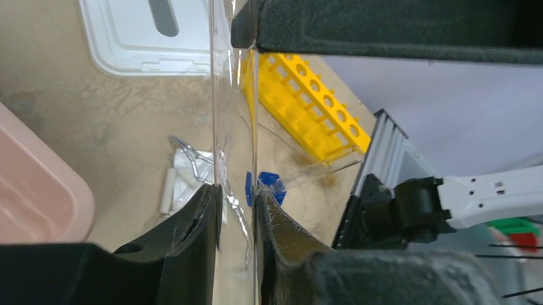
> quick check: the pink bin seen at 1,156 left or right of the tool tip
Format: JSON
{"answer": "left"}
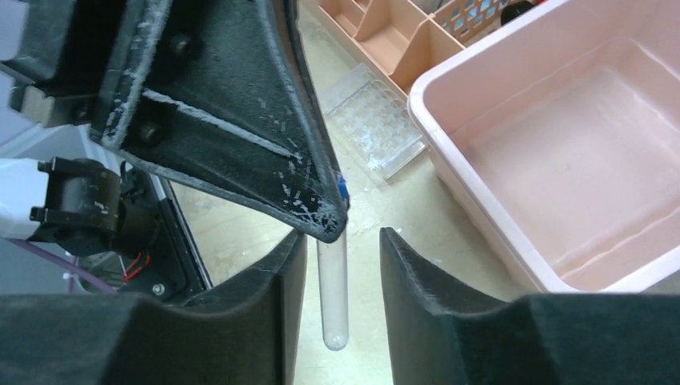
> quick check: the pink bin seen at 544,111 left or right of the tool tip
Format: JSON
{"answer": "right"}
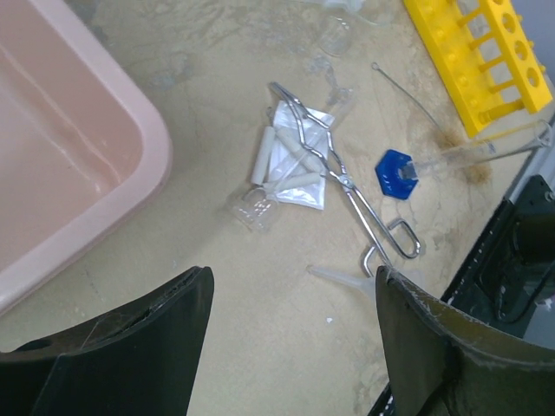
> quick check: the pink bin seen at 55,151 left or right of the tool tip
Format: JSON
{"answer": "left"}
